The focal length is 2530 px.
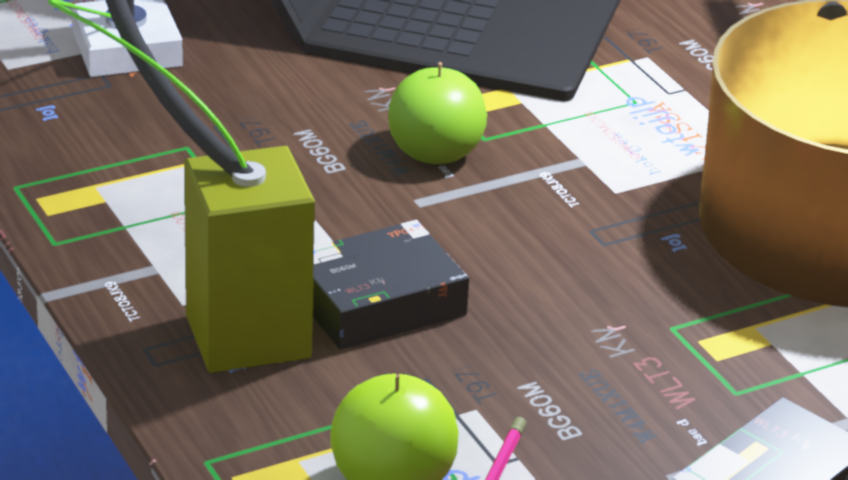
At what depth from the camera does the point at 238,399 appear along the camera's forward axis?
1499 millimetres

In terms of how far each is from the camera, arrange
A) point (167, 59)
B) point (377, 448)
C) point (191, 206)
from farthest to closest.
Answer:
point (167, 59) → point (191, 206) → point (377, 448)

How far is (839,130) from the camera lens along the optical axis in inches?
69.02

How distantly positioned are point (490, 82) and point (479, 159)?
94mm

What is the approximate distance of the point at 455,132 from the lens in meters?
1.688

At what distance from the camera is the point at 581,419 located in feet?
4.913

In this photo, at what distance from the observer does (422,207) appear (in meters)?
1.678

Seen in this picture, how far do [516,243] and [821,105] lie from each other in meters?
0.252

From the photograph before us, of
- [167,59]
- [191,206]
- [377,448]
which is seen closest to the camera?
[377,448]

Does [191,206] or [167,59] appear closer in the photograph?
[191,206]

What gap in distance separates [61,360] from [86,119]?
0.244 m

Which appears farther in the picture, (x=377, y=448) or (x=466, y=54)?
(x=466, y=54)

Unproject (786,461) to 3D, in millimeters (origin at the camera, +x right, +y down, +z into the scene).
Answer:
(190, 116, 1327)

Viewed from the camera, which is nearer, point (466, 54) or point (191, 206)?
point (191, 206)

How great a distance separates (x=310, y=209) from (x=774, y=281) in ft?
1.066

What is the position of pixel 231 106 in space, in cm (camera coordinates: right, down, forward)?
(-13.5, -9.3, 177.4)

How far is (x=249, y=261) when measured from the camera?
4.854 ft

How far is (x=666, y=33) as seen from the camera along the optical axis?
1887 millimetres

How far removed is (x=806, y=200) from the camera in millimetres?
1569

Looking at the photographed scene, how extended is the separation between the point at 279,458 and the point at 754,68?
1.509 ft

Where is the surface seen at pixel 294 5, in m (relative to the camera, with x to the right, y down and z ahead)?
(-0.094, -0.169, 1.831)

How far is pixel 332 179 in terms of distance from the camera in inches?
66.99

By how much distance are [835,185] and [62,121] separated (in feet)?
1.770
